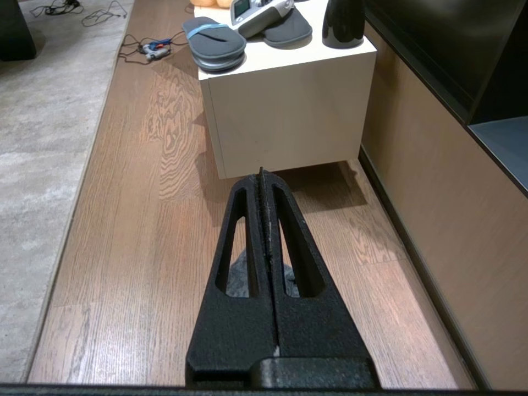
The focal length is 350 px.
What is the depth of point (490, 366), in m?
0.592
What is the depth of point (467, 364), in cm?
66.0
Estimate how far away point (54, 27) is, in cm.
216.7
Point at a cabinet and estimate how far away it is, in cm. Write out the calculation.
Pixel: (290, 110)
Opposite edges: (203, 99), (372, 73)
Apparent size = √((372 − 203)² + (99 − 73)²) = 171 px
Real size ≈ 38.0 cm
Distance from the camera = focal length × real size / apparent size = 350 × 38.0 / 171 = 77.8 cm
